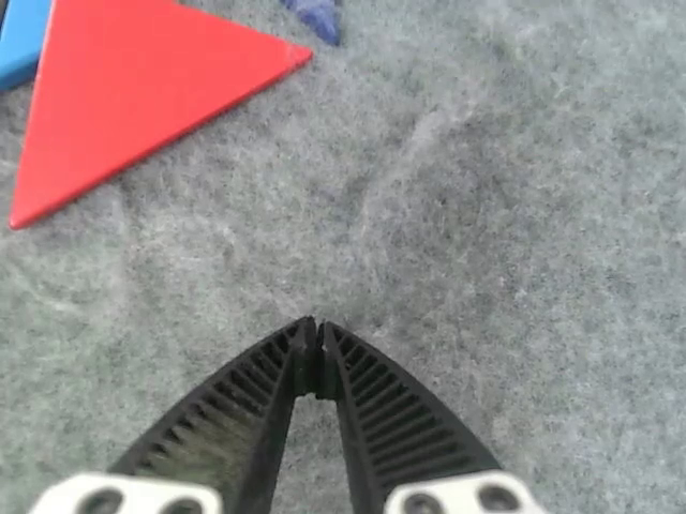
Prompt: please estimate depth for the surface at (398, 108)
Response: Roughly 15.5 cm

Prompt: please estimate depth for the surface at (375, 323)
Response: Roughly 14.6 cm

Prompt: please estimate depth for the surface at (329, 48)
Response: Roughly 15.3 cm

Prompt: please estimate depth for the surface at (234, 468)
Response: Roughly 8.0 cm

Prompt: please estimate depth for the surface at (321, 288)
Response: Roughly 14.4 cm

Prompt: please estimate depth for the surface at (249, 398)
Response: Roughly 9.8 cm

